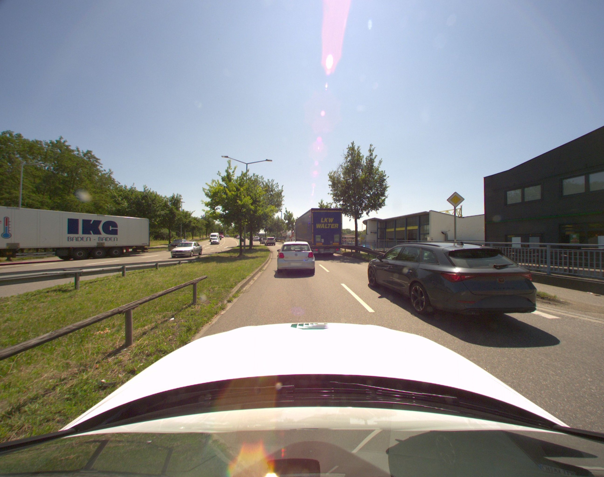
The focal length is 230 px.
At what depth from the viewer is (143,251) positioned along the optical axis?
82.6 ft

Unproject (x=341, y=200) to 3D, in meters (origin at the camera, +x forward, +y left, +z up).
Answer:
(22.85, -3.55, 3.62)

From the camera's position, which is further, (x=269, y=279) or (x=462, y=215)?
(x=462, y=215)

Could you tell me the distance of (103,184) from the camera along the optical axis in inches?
1380

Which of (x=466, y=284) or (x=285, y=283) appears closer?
(x=466, y=284)

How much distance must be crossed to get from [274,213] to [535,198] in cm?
1949

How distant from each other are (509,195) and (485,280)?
1944 cm

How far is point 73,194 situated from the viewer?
30985mm

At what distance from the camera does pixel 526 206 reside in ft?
53.5

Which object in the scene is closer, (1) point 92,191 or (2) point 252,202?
(2) point 252,202

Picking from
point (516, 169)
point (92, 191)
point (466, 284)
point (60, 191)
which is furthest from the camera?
point (92, 191)

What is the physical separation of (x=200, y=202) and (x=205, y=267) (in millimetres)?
8305

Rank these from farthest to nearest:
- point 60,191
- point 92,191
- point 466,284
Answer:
1. point 92,191
2. point 60,191
3. point 466,284

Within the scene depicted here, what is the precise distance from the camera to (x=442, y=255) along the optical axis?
13.8ft

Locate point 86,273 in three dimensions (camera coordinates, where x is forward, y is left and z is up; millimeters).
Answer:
(7474, 7267, -1170)

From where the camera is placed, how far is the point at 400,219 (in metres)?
38.6

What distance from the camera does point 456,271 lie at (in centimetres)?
377

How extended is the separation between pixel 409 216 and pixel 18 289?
129 feet

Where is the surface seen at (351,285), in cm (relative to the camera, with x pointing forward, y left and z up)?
(738, -146, -156)

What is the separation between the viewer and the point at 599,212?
12.7m

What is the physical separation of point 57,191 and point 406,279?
4204 centimetres

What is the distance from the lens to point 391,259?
6.10m

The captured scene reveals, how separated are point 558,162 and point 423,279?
1813 cm
